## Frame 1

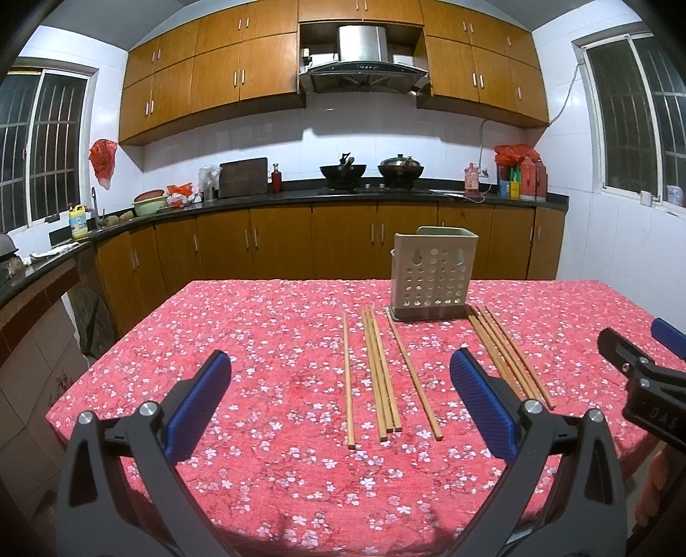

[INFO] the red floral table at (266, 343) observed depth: 36.4 cm
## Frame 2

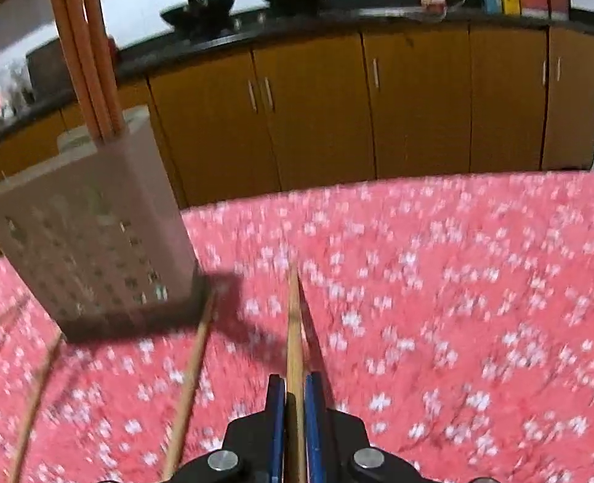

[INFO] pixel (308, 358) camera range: 21.6 cm
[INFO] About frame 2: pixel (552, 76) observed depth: 119.5 cm
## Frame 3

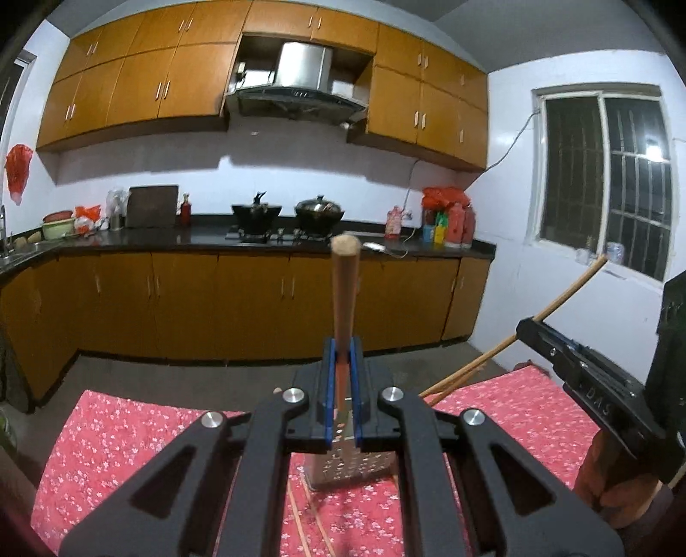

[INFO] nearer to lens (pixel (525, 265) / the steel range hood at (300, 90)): the steel range hood at (300, 90)
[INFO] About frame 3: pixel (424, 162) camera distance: 201.3 cm
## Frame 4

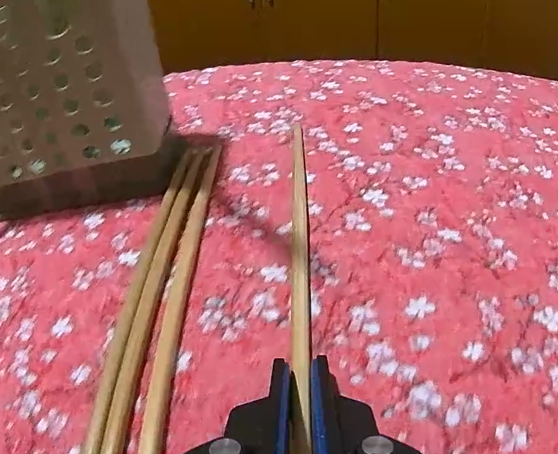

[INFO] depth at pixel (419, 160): 20.5 cm
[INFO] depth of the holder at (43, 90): 15.6 cm
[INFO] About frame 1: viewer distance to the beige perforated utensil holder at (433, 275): 38.4 cm
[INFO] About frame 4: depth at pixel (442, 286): 14.4 cm
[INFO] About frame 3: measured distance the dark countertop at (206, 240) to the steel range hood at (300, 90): 96.9 cm
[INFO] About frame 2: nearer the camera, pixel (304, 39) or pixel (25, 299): pixel (25, 299)
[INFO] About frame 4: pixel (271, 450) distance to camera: 7.5 cm
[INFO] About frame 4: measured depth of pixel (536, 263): 14.7 cm
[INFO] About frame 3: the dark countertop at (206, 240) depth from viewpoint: 123.8 cm
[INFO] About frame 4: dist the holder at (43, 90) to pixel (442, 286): 19.5 cm
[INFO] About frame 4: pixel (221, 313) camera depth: 14.6 cm
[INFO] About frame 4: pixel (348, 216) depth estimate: 17.7 cm
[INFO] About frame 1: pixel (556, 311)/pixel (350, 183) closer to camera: pixel (556, 311)
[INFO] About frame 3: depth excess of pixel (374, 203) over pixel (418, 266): 38.1 cm
